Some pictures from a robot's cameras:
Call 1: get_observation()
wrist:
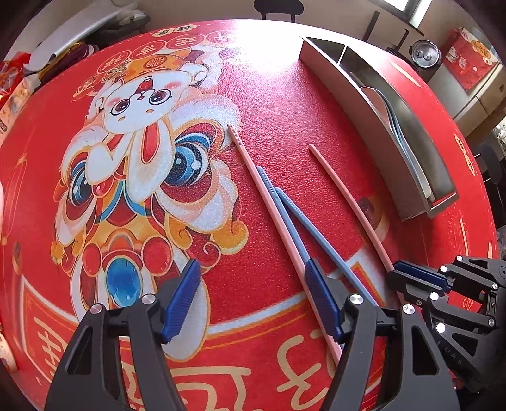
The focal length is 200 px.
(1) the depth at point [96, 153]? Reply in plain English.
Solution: The camera is 14.6 centimetres from point [96, 153].
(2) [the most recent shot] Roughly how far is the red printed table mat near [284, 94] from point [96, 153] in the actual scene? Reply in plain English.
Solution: I'd say 21.1 centimetres.
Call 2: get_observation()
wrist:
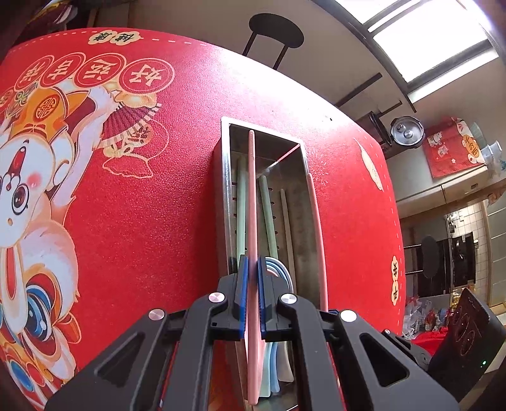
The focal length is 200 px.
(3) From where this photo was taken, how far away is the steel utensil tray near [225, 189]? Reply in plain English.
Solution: It's 13.8 centimetres away.
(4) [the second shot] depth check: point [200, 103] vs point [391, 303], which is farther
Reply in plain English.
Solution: Point [391, 303], by depth.
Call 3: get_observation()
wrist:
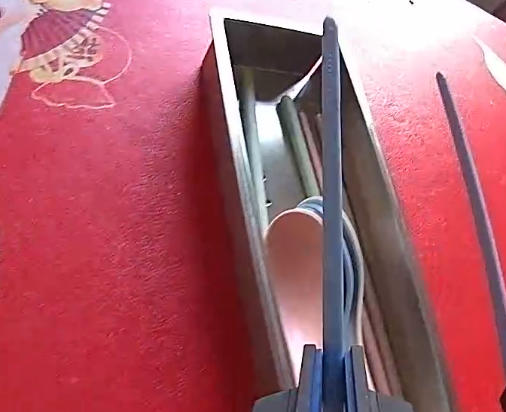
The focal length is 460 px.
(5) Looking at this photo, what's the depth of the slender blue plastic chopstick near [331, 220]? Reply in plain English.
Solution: 13.9 centimetres.
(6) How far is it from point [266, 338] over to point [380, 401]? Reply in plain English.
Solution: About 11.4 centimetres apart.
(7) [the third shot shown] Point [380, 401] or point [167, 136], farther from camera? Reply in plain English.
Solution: Looks like point [167, 136].
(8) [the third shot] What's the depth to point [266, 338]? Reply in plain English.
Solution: Maybe 20.3 centimetres.
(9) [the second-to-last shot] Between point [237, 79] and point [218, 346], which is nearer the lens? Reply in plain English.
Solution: It looks like point [218, 346] is nearer.
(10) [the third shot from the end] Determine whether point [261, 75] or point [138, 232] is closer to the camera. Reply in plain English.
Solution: Point [138, 232] is closer.
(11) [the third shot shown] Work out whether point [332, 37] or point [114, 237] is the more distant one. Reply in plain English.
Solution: It would be point [114, 237].
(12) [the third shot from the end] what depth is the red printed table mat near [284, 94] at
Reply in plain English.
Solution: Depth: 18.6 centimetres.
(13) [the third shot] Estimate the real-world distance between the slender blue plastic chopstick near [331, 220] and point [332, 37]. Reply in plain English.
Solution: ~7.9 centimetres
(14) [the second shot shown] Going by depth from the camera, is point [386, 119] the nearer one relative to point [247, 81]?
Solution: No
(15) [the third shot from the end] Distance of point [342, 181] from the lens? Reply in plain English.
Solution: It's roughly 15.5 centimetres from the lens.
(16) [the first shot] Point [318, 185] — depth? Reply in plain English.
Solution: I'd estimate 15.1 centimetres.
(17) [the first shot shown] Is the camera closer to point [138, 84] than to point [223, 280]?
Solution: No
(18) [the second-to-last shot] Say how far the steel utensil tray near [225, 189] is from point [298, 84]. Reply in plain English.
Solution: 32.1 centimetres
